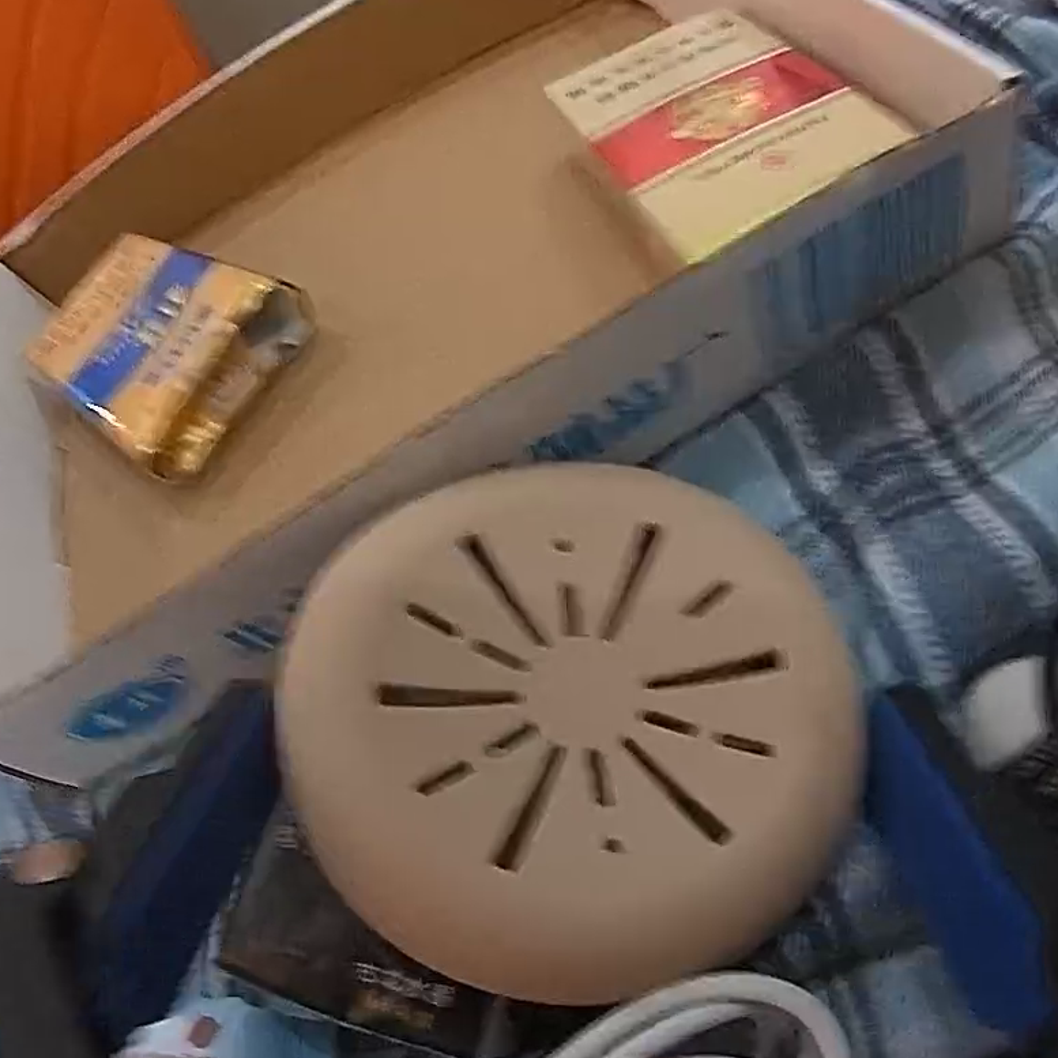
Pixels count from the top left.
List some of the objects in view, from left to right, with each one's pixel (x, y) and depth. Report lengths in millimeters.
gold and blue pack: [162, 347]; 197 mm
red and beige cigarette pack: [712, 127]; 168 mm

